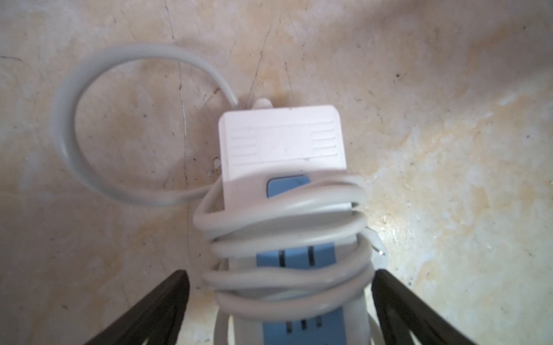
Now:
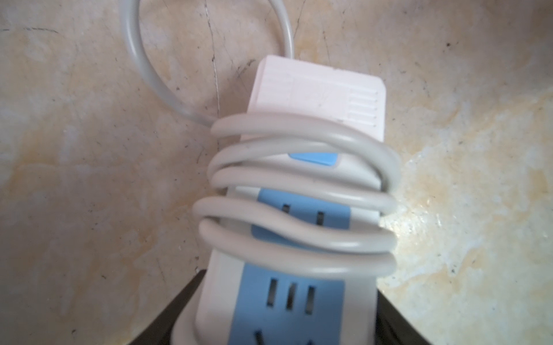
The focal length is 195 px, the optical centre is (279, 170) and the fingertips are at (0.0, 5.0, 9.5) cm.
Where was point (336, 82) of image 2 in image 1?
[295, 122]
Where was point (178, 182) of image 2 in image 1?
[144, 207]
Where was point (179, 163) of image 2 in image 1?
[145, 189]
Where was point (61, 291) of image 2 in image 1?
[17, 325]
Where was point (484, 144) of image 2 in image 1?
[432, 165]
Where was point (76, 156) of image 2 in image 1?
[38, 184]
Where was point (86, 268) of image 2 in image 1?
[46, 299]
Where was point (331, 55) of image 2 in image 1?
[293, 84]
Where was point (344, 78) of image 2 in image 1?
[301, 115]
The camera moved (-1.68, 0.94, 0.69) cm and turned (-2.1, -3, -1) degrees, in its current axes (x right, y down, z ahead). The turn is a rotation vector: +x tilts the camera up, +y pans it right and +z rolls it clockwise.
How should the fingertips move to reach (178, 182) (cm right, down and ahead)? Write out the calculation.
In image 1: (144, 207)
Lens distortion: small
With the camera's turn undone = (144, 207) rotated by (2.1, 3, 1) degrees = (159, 196)
Disparity in x = 159 - 178 = -19 px
Pixels from centre = 159 - 279 = -120 px
Depth = (focal length * move right - pixels from centre * move ahead) / disparity = (195 * (-1.68) - (-120) * 0.69) / (-19) = (-327.6 - (-82.8)) / (-19) = -244.8 / (-19) = 12.9 cm
Right of the camera = (x - centre x) * depth / focal length = (178 - 279) * 12.9 / 195 = -6.7 cm
Down from the camera = (y - centre y) * depth / focal length = (182 - 170) * 12.9 / 195 = 0.8 cm
From the fingertips = (right, down, depth) - fingertips = (-6.7, 0.8, 12.9) - (0.0, 5.0, 9.5) = (-6.7, -4.2, 3.4) cm
Between the fingers? no
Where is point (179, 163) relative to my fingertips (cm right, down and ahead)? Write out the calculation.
In image 1: (145, 189)
Lens distortion: small
With the camera's turn undone = (145, 189) rotated by (2.1, 3, 1) degrees = (160, 179)
Disparity in x = 160 - 179 = -19 px
Pixels from centre = 160 - 279 = -119 px
Depth = (focal length * move right - pixels from centre * move ahead) / disparity = (195 * (-1.68) - (-119) * 0.69) / (-19) = (-327.6 - (-82.11)) / (-19) = -245.49 / (-19) = 12.9 cm
Right of the camera = (x - centre x) * depth / focal length = (179 - 279) * 12.9 / 195 = -6.6 cm
Down from the camera = (y - centre y) * depth / focal length = (163 - 170) * 12.9 / 195 = -0.5 cm
From the fingertips = (right, down, depth) - fingertips = (-6.6, -0.5, 12.9) - (0.0, 5.0, 9.5) = (-6.6, -5.5, 3.4) cm
Between the fingers? no
